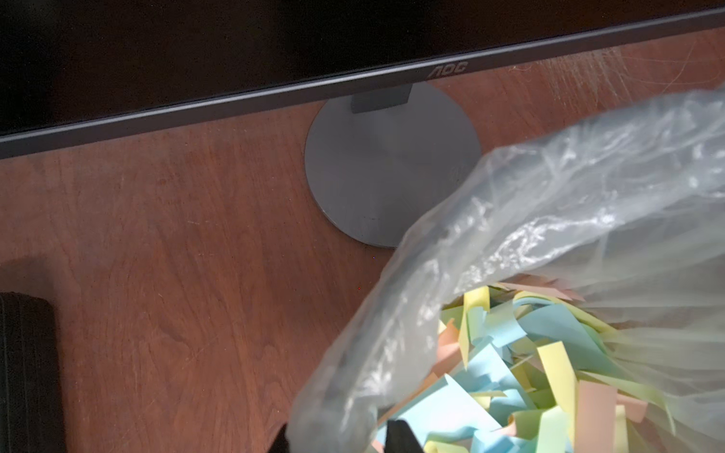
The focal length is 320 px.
The distance from the camera to pixel (x=333, y=132) is 35.8 cm.
The real-world distance between pixel (x=90, y=128) and pixel (x=344, y=123) is approximately 24.1 cm.
The depth at pixel (x=130, y=40) is 13.3 cm.
The distance from the camera to pixel (x=344, y=123) is 36.2 cm.
Checking pixel (x=116, y=420) against pixel (x=90, y=128), the farther from the camera turns out to be pixel (x=116, y=420).
Looking through the camera, pixel (x=347, y=80) is about 17.7 cm away.
The depth of pixel (x=214, y=417) is 28.8 cm.
